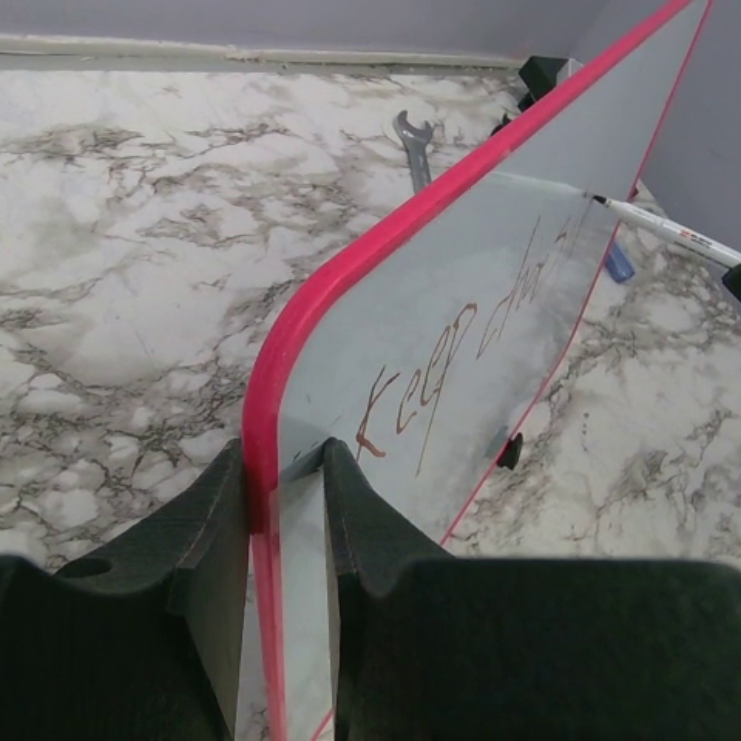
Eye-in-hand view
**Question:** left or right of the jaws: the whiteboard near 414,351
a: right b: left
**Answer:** a: right

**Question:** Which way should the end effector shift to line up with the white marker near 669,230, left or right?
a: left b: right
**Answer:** b: right

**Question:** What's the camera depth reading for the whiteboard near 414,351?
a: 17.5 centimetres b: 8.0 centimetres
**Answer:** a: 17.5 centimetres

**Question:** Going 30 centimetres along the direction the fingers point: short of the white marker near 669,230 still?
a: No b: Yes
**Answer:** a: No

